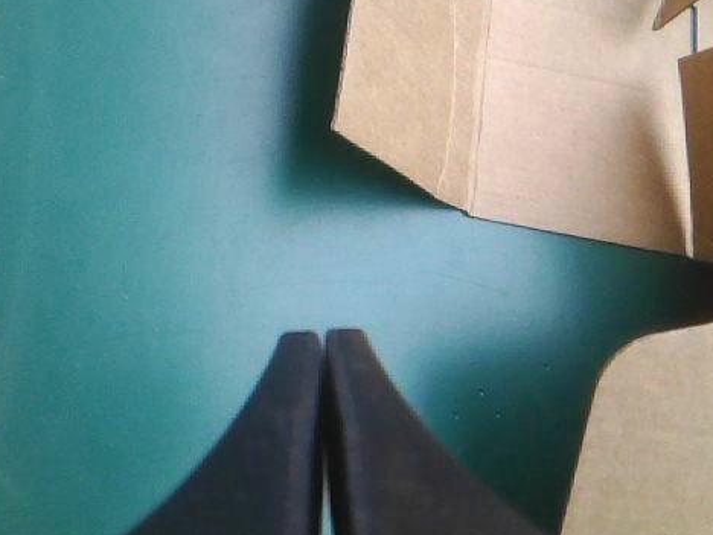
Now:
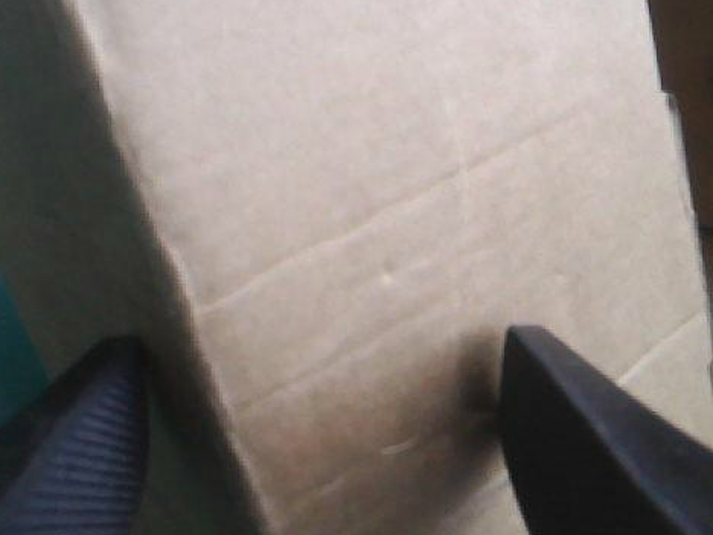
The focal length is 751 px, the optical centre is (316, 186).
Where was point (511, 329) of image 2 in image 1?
on the gripper
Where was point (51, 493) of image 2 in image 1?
on the gripper
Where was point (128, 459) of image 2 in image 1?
on the gripper
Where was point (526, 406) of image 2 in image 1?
on the gripper
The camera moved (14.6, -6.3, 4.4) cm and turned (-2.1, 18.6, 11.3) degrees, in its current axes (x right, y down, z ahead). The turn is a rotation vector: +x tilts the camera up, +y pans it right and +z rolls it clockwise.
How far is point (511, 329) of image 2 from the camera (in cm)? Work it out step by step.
Match in image 1: it moves with the camera, so can't triangulate
Estimated depth ≈ 11.4 cm
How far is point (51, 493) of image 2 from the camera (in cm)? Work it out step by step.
Match in image 1: it moves with the camera, so can't triangulate
Estimated depth ≈ 8.2 cm
